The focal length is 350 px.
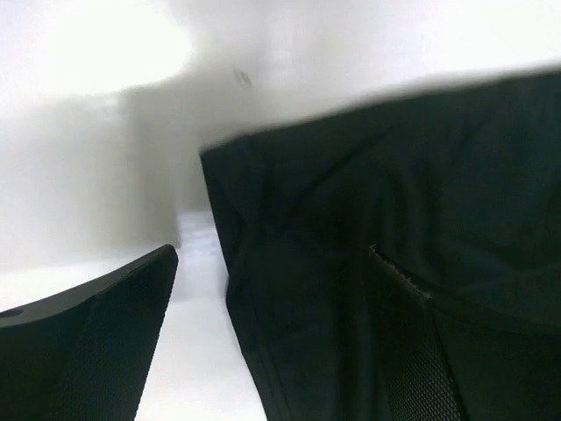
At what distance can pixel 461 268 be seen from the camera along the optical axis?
0.609ft

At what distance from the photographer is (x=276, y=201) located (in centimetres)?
15.3

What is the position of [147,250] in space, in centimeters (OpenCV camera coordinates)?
(-6.0, 1.6, 15.4)

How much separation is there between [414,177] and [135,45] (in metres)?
0.125

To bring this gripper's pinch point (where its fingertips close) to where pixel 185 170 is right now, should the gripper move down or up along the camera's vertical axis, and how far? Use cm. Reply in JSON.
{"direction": "up", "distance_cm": 3.4}

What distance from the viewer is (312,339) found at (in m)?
0.191

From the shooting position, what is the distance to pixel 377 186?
0.512ft

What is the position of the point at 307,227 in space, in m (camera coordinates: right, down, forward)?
(0.012, 0.006, 0.161)

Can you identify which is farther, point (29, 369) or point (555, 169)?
point (555, 169)

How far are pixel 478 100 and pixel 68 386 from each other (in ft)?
0.566

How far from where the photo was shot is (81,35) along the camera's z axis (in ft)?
0.378

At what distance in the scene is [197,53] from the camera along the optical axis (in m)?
0.123

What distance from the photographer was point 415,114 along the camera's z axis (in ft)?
0.473

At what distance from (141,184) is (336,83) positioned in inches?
3.48

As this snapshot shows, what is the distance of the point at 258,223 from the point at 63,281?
9.3cm

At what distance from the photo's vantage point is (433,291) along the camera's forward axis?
9.6 cm

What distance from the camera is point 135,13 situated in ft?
0.377

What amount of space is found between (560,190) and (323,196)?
12.3 centimetres

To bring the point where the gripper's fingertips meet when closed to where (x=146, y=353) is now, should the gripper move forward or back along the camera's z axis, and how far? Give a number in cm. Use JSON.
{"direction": "back", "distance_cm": 3.0}

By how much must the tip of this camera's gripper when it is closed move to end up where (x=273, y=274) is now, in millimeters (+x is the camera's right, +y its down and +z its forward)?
(2, 13, 20)

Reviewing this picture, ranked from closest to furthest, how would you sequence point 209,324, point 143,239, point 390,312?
1. point 390,312
2. point 143,239
3. point 209,324

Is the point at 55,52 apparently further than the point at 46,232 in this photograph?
No

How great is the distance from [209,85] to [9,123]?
0.242ft

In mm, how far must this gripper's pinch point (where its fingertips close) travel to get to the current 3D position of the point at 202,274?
37

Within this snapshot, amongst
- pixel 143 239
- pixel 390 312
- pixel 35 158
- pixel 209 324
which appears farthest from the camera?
pixel 209 324

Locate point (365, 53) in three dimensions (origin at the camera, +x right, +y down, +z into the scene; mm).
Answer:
(33, -62, 131)

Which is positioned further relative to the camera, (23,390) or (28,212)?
(28,212)
